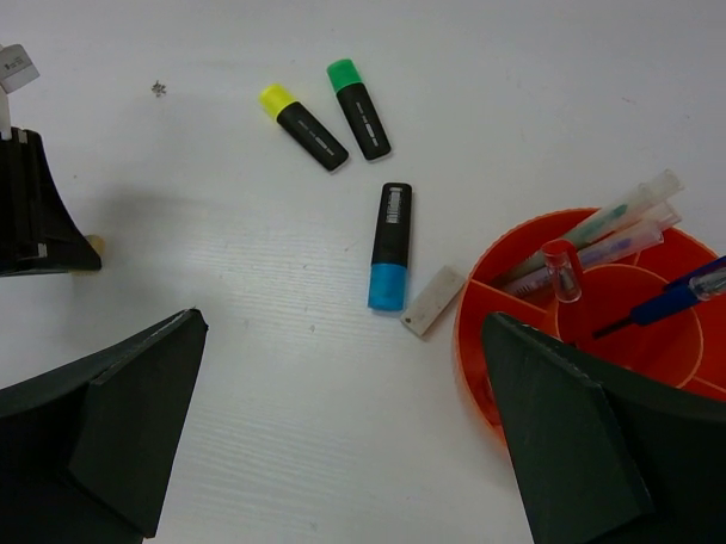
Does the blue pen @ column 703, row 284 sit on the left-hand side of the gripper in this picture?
no

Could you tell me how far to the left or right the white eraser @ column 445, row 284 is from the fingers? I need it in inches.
3.0in right

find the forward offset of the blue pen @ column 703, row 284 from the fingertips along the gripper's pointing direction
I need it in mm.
37mm

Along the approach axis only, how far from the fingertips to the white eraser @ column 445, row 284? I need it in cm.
12.6cm

